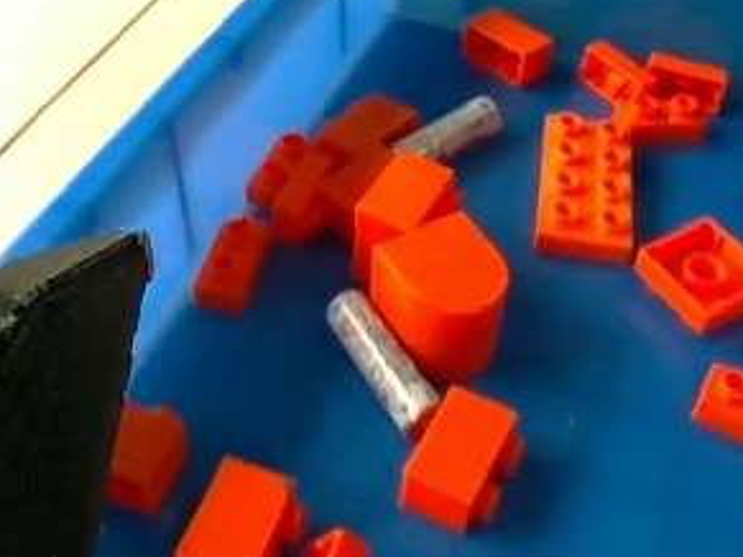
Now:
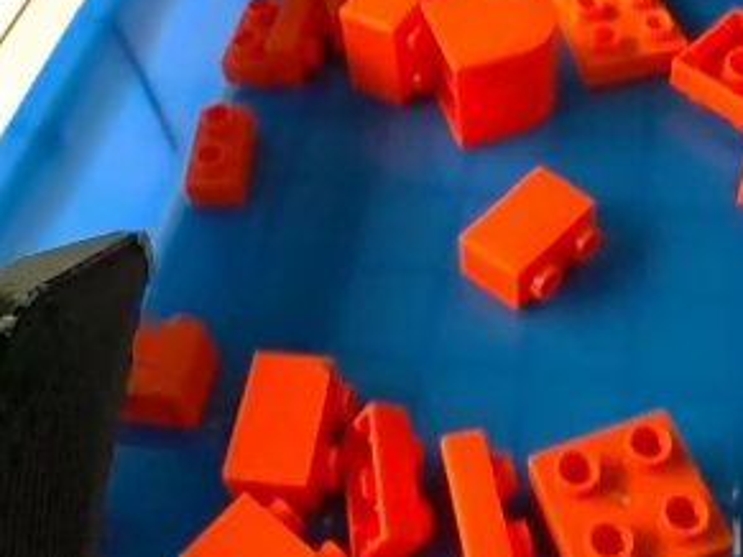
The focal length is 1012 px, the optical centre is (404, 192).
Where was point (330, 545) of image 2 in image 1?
out of view
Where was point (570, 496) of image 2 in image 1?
out of view
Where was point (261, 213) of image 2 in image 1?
[256, 325]
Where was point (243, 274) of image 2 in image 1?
[228, 379]
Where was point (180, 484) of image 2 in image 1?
out of view
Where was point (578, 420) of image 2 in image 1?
out of view
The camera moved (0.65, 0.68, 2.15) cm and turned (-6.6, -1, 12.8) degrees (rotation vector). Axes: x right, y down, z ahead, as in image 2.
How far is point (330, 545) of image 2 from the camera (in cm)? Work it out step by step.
Match in image 1: out of view, so can't triangulate
Depth ≈ 19.3 cm
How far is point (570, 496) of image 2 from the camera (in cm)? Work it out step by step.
Match in image 1: out of view, so can't triangulate
Depth ≈ 18.8 cm
